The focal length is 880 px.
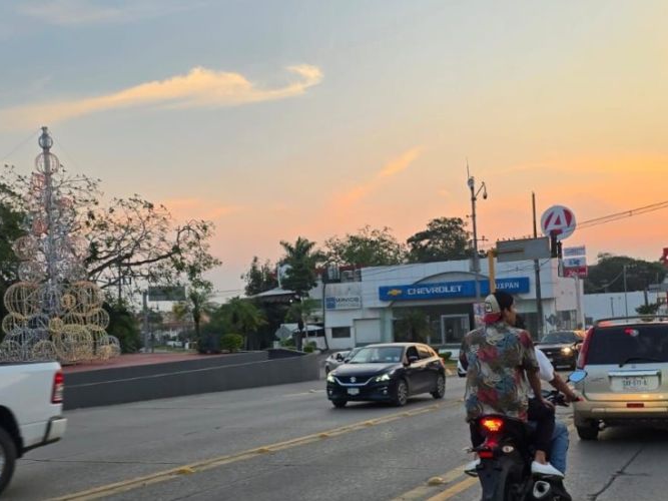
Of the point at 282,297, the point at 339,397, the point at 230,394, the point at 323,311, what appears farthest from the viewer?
the point at 282,297

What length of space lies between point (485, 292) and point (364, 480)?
51428mm

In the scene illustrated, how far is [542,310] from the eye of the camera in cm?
5969

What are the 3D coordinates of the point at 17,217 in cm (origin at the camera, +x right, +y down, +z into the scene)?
(-1507, -155, 4209)

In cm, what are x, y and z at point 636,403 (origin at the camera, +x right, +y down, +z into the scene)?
(376, 190, 1084)

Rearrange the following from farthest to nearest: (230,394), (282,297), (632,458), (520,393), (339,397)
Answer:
1. (282,297)
2. (230,394)
3. (339,397)
4. (632,458)
5. (520,393)

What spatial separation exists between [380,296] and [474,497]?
57.4 metres

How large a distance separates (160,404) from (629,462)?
604 inches

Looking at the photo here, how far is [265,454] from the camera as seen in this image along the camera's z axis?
11236mm

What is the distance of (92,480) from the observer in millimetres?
9611

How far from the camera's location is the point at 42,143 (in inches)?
1225

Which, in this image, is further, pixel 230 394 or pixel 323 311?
pixel 323 311

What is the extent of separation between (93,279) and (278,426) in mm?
30271

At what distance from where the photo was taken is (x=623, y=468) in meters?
9.45

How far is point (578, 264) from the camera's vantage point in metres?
48.7

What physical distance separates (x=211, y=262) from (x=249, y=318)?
16.6 meters

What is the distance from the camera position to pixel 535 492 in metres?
6.24

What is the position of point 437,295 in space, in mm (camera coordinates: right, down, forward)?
(7324, 3163, 62129)

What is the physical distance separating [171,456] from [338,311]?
5647 cm

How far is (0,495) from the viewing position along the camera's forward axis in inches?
344

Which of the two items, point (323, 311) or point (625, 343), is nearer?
point (625, 343)

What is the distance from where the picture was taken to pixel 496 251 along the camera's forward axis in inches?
1423

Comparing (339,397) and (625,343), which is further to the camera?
(339,397)
